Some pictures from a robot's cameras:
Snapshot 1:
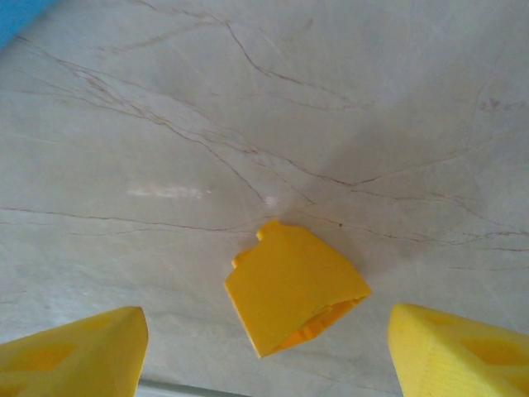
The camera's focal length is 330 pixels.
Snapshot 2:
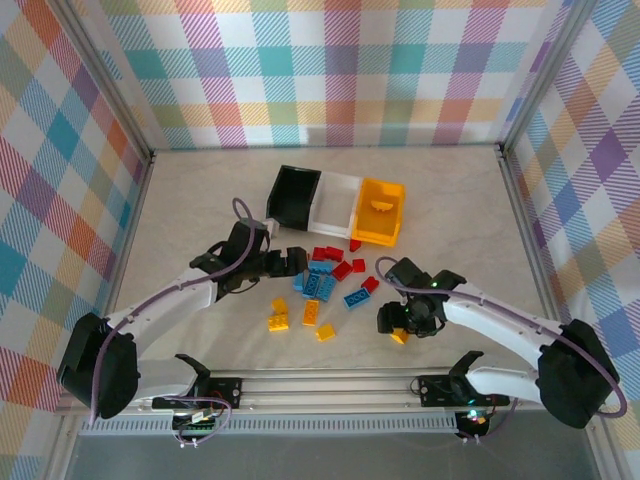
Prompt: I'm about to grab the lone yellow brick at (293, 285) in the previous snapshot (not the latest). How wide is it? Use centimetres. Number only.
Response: 4.0

